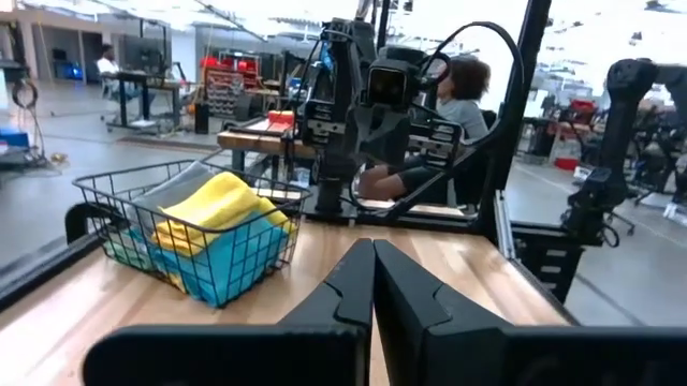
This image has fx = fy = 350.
In terms of distance to the camera, between the point at (159,132) and the point at (611,321) the larger belongs to the point at (159,132).
The real-world distance between the point at (191,169) and the point at (642,156) is approximately 5.98 m.
The camera's distance to the point at (642,156) is greater than its distance to the point at (191,169) by 4.13 m.
In this image, the depth of the point at (206,285) is roughly 0.45 m.
The range from the camera to the point at (192,75) is 5.21 m.
